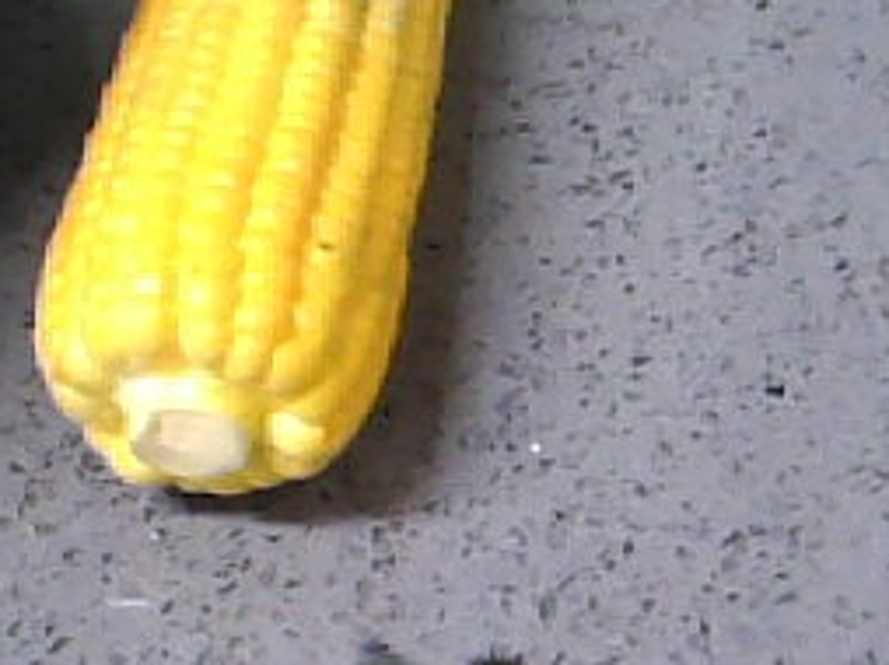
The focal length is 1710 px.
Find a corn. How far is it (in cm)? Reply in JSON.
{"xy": [225, 267], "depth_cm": 21.7}
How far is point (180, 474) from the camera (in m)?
0.231
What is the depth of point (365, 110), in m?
0.239
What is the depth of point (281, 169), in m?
0.226
